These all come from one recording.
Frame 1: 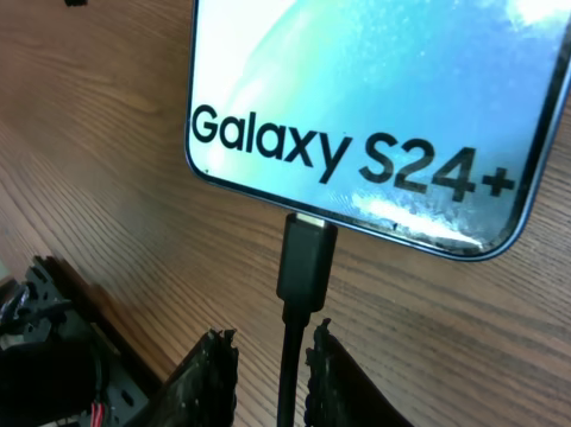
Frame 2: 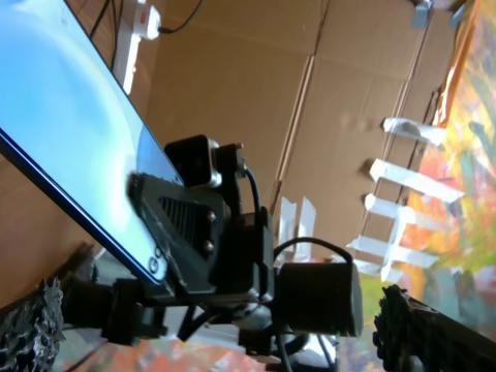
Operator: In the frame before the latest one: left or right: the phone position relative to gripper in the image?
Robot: right
